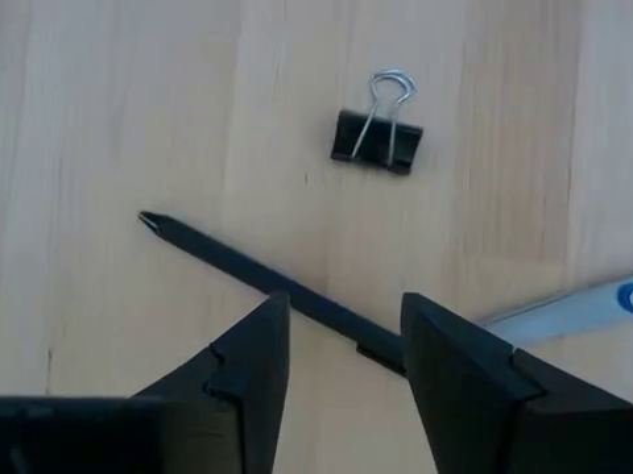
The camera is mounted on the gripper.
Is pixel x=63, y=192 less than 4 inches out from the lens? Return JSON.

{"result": false}

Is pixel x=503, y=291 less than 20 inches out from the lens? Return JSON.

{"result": true}

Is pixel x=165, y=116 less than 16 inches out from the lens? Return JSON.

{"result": true}

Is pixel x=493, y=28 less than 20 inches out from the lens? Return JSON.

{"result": true}

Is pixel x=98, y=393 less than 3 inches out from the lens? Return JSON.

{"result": false}

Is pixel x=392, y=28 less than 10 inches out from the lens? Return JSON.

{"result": true}

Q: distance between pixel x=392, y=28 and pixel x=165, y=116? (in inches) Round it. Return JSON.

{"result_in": 4}

